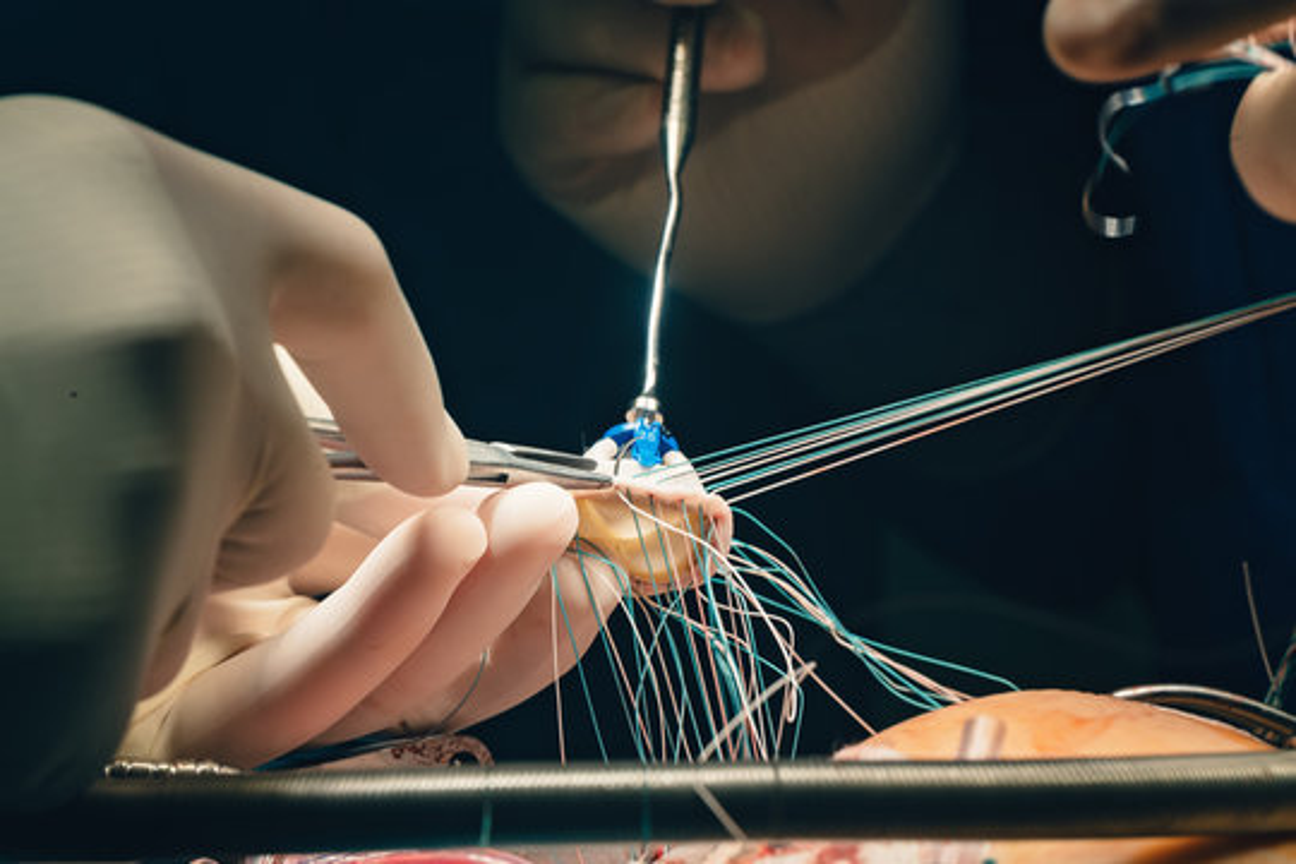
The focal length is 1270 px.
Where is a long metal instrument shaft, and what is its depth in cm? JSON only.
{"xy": [673, 171], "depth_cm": 28.9}
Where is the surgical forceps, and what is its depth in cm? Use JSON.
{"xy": [478, 462], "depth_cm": 19.8}
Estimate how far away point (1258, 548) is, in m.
0.276
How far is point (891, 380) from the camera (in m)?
0.294
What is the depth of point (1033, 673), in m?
0.290
